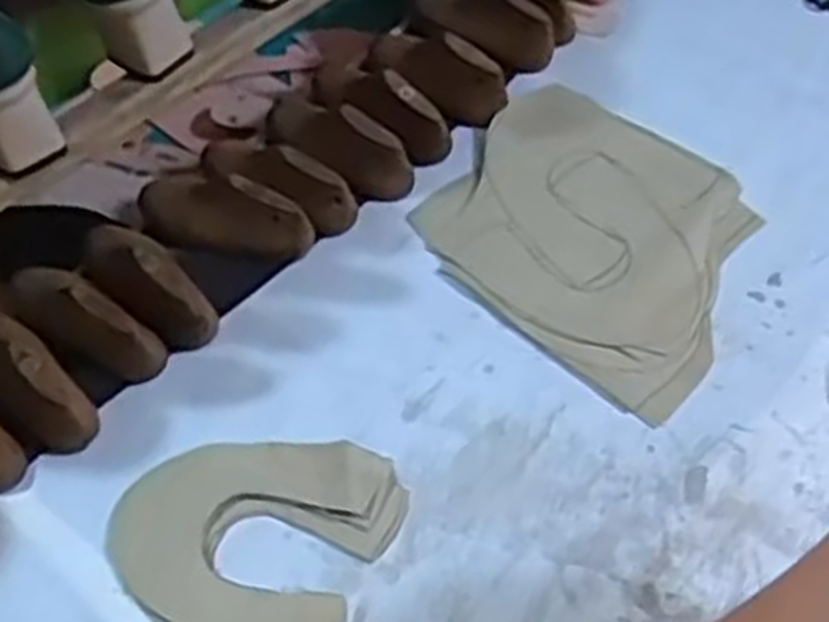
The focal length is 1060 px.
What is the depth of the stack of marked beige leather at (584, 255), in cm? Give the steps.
Edge pixels: (443, 188), (699, 386)
True size ≈ 24.6 cm
Apparent size = √((699 - 443)² + (386 - 188)²) = 324 px
Depth = focal length × true size / apparent size = 1060 × 24.6 / 324 = 80.5 cm
